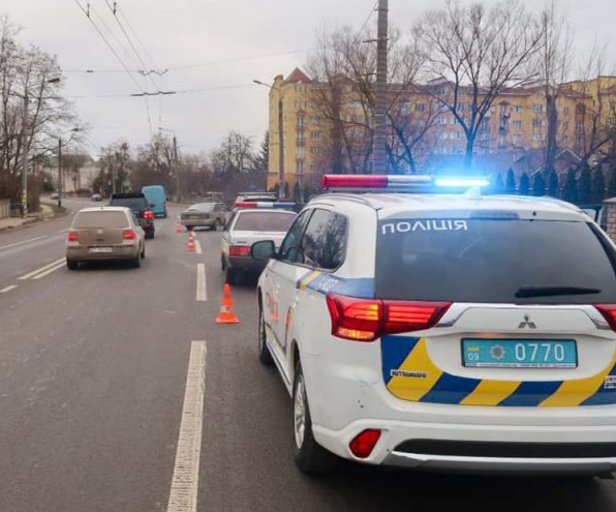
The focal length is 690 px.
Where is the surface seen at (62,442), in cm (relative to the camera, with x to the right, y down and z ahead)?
(-165, 125, 463)

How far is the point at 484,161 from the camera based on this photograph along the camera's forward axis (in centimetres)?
5043

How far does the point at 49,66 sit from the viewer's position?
197ft

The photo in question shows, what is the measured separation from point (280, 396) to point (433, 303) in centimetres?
271

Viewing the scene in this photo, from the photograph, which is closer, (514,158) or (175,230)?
(175,230)

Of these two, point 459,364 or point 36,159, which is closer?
point 459,364

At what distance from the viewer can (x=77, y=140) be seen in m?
63.2

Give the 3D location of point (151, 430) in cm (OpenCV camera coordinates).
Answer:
(-111, 124, 490)

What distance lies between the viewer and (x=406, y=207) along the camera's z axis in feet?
12.6

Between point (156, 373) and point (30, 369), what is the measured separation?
123cm

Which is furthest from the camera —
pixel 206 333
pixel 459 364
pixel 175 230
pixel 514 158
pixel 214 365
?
pixel 514 158

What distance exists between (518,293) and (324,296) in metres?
1.01

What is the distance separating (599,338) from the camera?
135 inches

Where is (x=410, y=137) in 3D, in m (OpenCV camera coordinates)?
(6.02, -6.97, 40.81)

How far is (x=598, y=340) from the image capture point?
344cm

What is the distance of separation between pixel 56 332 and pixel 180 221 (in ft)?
105

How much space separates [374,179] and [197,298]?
660 cm

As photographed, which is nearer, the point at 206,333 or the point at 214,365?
the point at 214,365

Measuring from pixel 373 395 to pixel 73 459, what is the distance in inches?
82.3

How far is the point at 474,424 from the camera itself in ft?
11.0

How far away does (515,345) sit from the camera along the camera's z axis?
11.2 ft

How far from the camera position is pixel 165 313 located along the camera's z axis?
10.0 meters

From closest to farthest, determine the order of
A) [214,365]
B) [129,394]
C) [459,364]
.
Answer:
[459,364], [129,394], [214,365]
